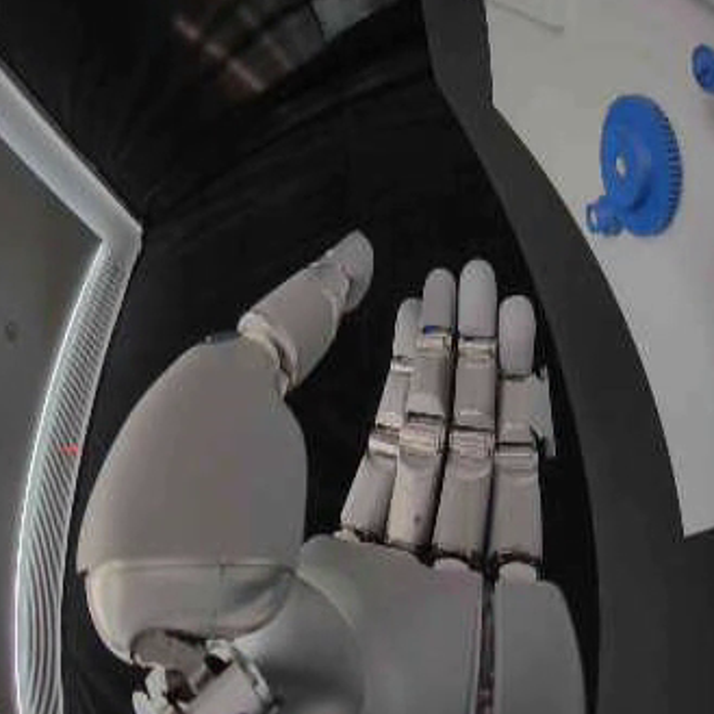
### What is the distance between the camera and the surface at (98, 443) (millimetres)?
847 millimetres.

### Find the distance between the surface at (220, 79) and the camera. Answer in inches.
33.6 inches.

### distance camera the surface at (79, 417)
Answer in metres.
0.883 metres.

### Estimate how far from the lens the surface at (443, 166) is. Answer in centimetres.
70.2 centimetres.

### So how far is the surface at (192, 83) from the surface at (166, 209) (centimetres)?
65.3 centimetres.

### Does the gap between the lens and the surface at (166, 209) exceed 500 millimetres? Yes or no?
Yes.

